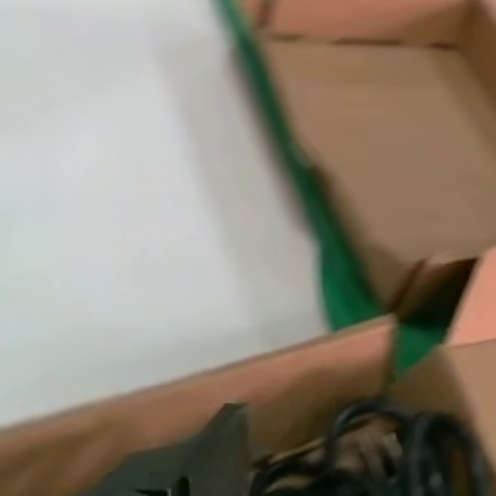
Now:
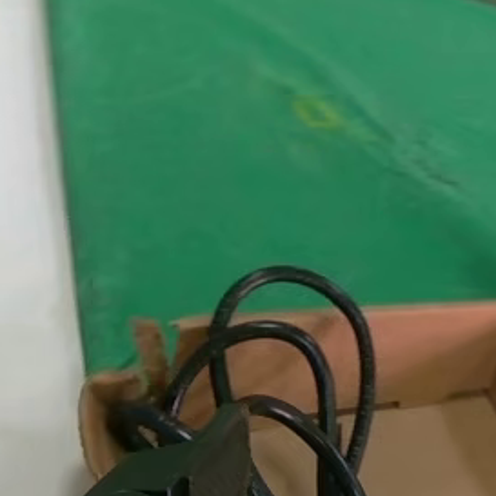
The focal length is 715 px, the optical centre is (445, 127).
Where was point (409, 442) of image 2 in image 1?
[408, 62]
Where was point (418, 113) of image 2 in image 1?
out of view
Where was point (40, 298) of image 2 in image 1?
out of view
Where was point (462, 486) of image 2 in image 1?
[439, 85]
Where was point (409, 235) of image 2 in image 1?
out of view
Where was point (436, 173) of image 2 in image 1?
out of view
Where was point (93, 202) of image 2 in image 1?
out of view
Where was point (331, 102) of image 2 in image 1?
out of view
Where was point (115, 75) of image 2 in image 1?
out of view
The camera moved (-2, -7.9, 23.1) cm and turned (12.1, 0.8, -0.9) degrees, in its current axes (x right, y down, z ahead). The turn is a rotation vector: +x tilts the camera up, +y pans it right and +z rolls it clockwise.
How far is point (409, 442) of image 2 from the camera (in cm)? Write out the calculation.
Match in image 1: (408, 62)
Lens distortion: small
Without the rotation = (408, 62) rotated by (-12.1, -0.8, 0.9) degrees = (398, 213)
Shift in y = 213 - 442 = -229 px
Pixels from centre = 213 - 127 = 86 px
Depth = (focal length * move down - pixels from centre * move ahead) / shift = (715 * (-7.9) - 86 * 23.1) / (-229) = (-5648.5 - 1986.6) / (-229) = -7635.1 / (-229) = 33.3 cm
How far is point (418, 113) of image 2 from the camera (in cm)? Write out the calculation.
Match in image 1: out of view, so can't triangulate
Estimated depth: about 60.1 cm
